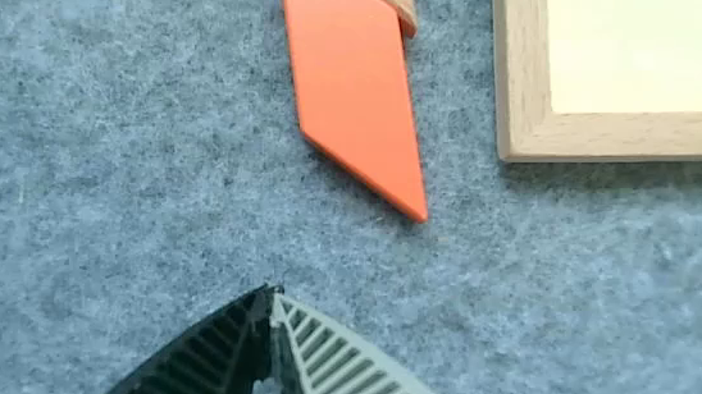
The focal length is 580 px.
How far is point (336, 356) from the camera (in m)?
0.10
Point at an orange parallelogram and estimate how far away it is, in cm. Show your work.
Position in the image: (351, 88)
Edges: (294, 83), (403, 66)
Size in the image = √((403 - 294)² + (83 - 66)²) = 110 px
Actual size ≈ 2.4 cm
Depth = focal length × actual size / size in the image = 580 × 2.4 / 110 = 12.7 cm
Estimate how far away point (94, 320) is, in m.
0.13
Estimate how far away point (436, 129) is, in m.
0.14
